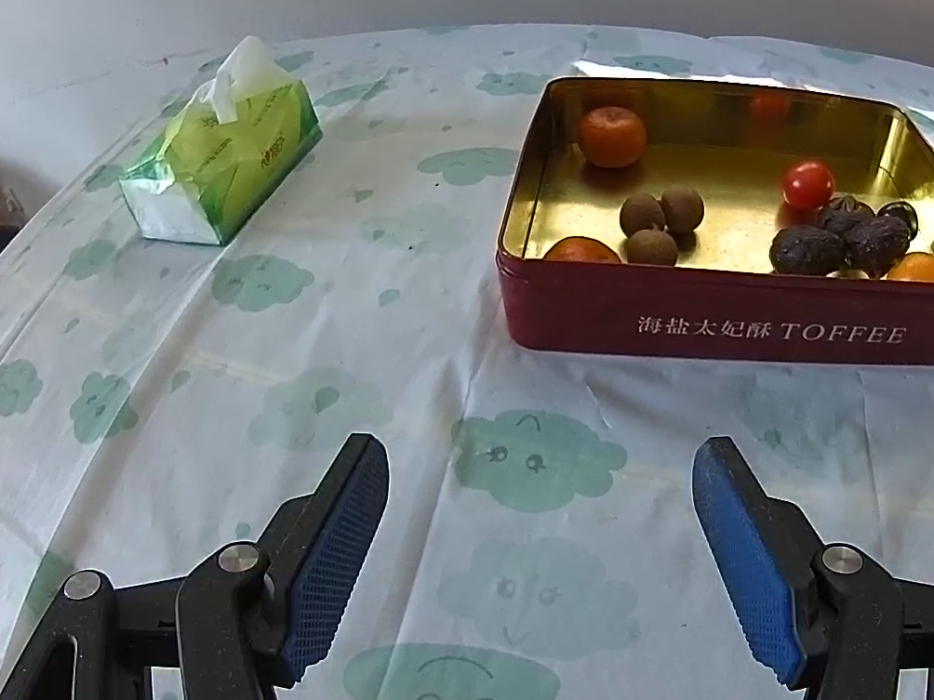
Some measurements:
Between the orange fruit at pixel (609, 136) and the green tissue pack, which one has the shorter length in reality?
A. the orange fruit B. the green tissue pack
A. the orange fruit
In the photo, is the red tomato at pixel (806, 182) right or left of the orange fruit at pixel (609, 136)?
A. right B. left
A. right
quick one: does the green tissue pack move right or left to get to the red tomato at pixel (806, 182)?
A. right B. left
A. right
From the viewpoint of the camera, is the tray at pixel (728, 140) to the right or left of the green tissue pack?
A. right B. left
A. right
